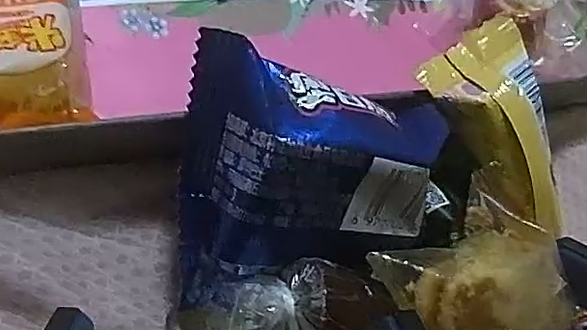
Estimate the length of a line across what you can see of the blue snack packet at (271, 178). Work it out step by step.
Actual size ≈ 6.2 cm
Edges: (180, 167), (430, 198)
Size in pixels = √((430 - 180)² + (198 - 167)²) = 252 px
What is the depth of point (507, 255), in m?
0.141
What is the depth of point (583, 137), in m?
0.233
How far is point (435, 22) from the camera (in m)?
0.228
